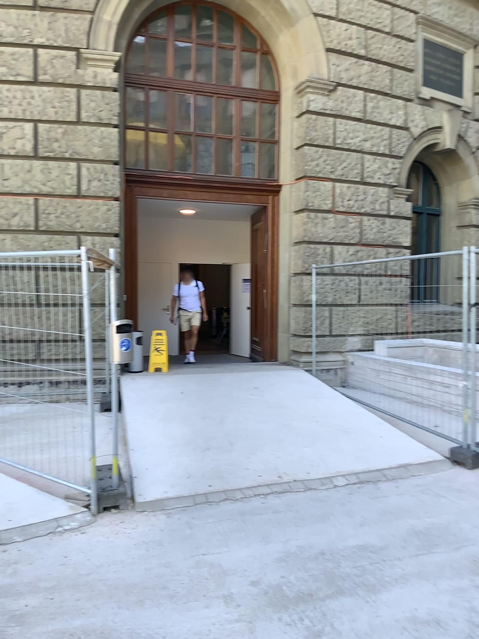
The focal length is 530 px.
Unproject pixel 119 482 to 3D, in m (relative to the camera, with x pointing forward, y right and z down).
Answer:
(4.12, -0.92, 1.31)

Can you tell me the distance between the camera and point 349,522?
147 inches

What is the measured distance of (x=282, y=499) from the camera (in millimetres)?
4191

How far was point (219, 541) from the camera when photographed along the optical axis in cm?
347

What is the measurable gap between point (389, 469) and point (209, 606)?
8.01 feet

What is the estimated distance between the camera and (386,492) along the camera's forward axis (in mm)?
4297

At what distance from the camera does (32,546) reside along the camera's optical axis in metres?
3.43

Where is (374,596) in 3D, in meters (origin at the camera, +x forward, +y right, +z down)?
(2.83, 0.72, 1.51)

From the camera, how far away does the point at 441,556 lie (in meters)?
3.22

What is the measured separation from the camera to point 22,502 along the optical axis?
158 inches

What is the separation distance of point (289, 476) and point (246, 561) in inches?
53.1

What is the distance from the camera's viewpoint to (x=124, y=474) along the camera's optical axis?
4531 millimetres

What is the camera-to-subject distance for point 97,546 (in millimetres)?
3432

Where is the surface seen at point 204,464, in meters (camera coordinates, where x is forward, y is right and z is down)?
(4.73, -0.30, 1.35)
